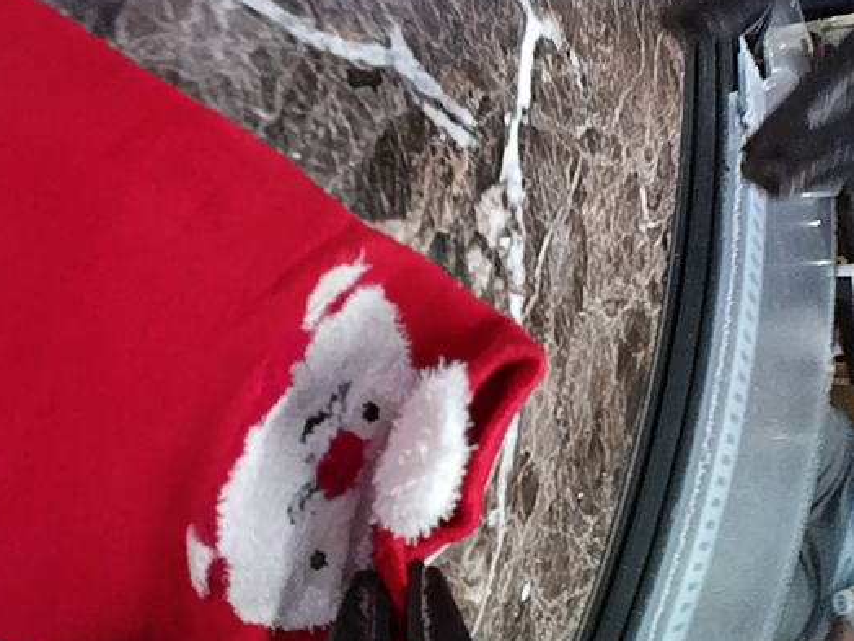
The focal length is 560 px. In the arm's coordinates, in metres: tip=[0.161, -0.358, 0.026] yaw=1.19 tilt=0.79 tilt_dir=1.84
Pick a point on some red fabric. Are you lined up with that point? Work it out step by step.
Red fabric: at (100, 258)
Spot straight below the gripper: (363, 567)
Gap right in the picture ≈ -0.046 m
Gap up in the picture ≈ 0.057 m
Picture right, in the arm's axes = (cos(yaw), sin(yaw)) = (cos(1.19), sin(1.19)) = (0.372, 0.928)
Picture up, in the arm's axes = (-sin(yaw), cos(yaw)) = (-0.928, 0.372)
Move = gap right × picture right + gap up × picture up = -0.046 × (0.372, 0.928) + 0.057 × (-0.928, 0.372) = (-0.070, -0.021) m
Goal = tip + move = (0.161, -0.358) + (-0.070, -0.021) = (0.091, -0.379) m
Distance to move = √((-0.070)² + (-0.021)²) = 0.073 m
Lined up (within 0.02 m)? 0.073 ≥ 0.02, so no
